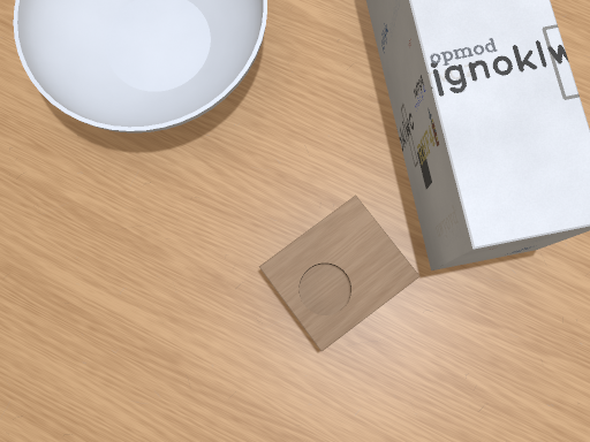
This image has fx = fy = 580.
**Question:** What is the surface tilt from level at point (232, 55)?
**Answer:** roughly 37°

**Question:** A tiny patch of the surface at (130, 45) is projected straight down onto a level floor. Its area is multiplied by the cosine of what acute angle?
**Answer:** roughly 0°

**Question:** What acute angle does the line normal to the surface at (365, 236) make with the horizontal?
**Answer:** roughly 90°

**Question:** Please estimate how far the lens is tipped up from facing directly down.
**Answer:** roughly 11°

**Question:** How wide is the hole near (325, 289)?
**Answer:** roughly 3.0 cm

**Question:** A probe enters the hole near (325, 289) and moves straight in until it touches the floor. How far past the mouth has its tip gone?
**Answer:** roughly 0.6 cm

